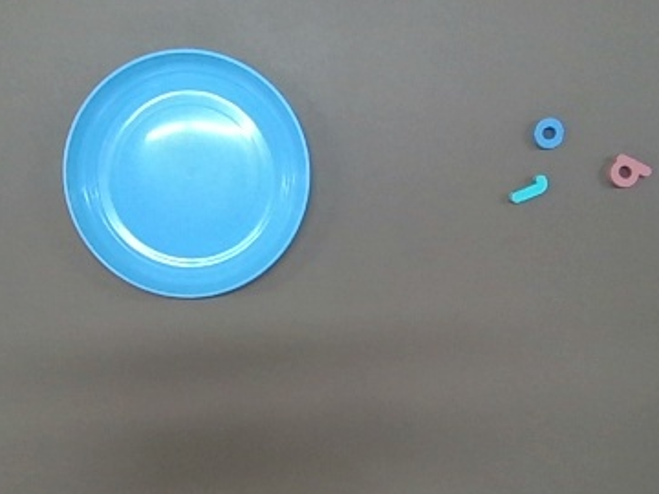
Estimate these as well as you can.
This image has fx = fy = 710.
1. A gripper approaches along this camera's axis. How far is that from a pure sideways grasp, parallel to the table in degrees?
~82°
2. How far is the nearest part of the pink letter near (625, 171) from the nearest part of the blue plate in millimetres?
~255 mm
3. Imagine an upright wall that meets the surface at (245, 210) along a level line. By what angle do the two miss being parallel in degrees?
~88°
